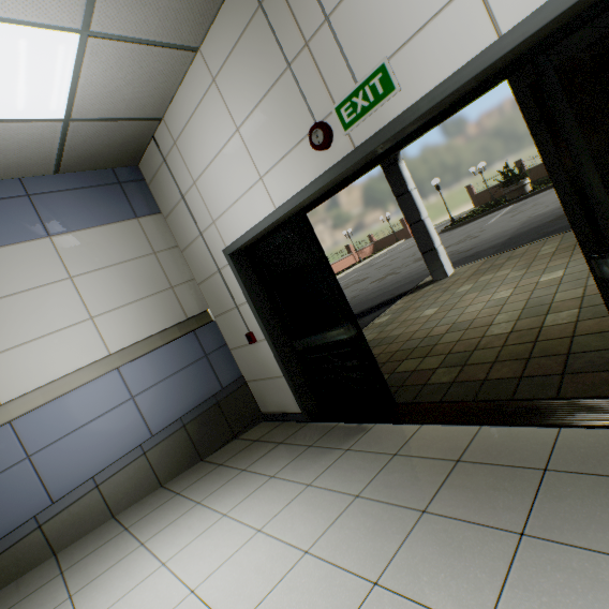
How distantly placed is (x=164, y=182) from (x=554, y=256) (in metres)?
6.27

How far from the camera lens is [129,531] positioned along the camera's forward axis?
3.07 metres

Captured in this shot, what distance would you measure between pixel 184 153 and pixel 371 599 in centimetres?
409

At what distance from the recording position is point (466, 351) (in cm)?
397

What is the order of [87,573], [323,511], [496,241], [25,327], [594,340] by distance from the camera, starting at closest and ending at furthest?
[323,511] < [87,573] < [594,340] < [25,327] < [496,241]

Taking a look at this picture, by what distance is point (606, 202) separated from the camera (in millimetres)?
1920

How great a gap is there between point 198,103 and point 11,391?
131 inches

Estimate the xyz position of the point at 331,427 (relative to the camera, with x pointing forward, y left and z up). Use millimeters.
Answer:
(3710, -284, -1300)

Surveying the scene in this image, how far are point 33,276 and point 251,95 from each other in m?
2.88

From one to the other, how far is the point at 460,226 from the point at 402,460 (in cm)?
2061

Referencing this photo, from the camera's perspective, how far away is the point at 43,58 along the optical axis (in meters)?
2.43

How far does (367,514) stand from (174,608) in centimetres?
121

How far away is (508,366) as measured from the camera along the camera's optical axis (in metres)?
3.26

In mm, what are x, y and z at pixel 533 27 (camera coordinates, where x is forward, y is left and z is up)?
(1644, -1103, 1342)

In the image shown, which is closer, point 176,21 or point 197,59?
point 176,21

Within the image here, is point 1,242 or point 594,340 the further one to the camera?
point 1,242

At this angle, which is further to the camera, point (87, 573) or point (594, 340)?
point (594, 340)

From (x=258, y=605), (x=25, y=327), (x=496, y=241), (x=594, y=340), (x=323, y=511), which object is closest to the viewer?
(x=258, y=605)

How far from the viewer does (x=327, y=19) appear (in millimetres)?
2255

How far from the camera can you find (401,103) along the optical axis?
217 centimetres

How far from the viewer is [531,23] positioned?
164cm

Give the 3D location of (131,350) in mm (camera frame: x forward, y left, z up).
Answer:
(3909, 1996, -516)

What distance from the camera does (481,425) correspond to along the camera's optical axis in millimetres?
2666
